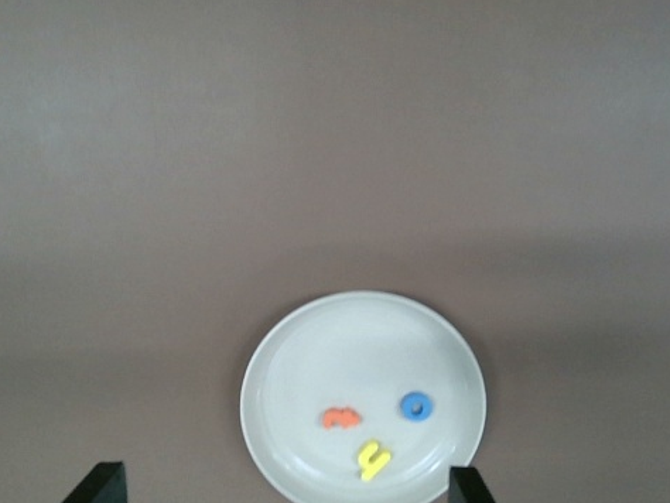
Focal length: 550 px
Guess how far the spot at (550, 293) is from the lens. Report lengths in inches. 17.4 inches.
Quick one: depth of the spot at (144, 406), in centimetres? 46.4 centimetres.
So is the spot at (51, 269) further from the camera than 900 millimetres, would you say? No.
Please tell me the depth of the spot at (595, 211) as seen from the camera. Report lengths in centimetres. 43.3 centimetres.
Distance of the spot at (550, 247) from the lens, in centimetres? 43.7 centimetres.
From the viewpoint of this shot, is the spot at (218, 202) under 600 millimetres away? Yes.
